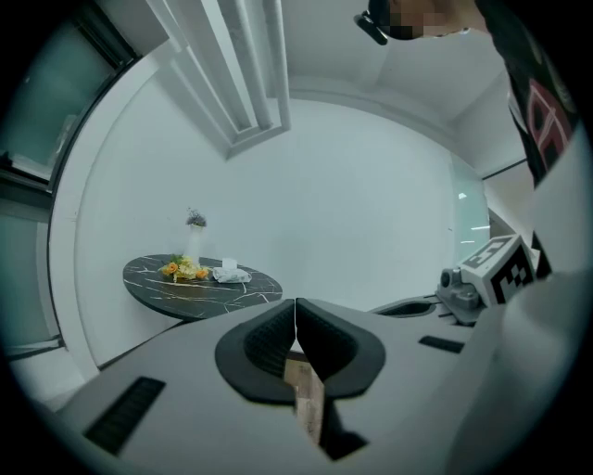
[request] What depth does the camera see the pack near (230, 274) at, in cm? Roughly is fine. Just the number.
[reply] 64
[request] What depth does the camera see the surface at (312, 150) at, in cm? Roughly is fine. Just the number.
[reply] 112
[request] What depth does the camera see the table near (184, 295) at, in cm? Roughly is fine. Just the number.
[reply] 38
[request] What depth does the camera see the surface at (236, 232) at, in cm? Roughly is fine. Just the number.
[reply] 110
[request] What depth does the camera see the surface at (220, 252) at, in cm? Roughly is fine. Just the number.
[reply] 109
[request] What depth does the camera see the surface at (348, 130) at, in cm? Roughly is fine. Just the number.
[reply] 113
